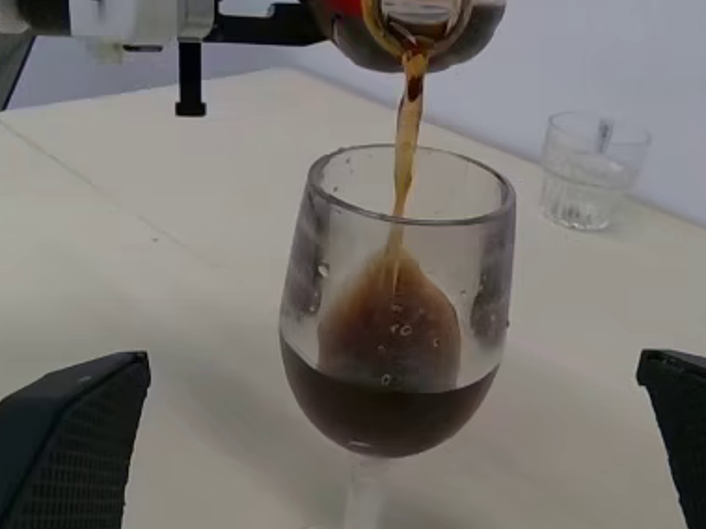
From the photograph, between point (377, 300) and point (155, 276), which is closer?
point (377, 300)

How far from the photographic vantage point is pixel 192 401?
1.236 ft

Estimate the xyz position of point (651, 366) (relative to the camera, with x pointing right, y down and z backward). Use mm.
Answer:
(41, 14, -103)

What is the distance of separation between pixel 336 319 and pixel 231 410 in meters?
0.19

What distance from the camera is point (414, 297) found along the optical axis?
19.5 cm

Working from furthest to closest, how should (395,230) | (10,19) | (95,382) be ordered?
(10,19), (395,230), (95,382)

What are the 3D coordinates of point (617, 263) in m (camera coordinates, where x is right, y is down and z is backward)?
(0.204, 0.000, -0.578)

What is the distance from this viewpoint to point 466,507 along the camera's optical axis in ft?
1.10

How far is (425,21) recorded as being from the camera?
0.22 meters

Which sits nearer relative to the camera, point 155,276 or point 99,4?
point 99,4

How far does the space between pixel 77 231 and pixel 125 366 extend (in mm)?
463

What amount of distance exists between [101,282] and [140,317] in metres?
0.05

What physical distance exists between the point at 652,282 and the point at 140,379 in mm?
524

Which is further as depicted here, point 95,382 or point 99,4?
point 99,4

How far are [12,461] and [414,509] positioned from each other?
28.7cm

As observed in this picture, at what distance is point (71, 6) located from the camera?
0.22 meters

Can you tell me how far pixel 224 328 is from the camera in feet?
1.43

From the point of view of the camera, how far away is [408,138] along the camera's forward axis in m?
0.23

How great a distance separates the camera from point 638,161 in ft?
1.99

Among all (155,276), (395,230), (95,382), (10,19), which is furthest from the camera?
(155,276)

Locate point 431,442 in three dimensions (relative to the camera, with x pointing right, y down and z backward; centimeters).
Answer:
(2.3, 5.3, -21.8)

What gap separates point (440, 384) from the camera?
205mm

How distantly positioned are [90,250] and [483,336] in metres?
0.37
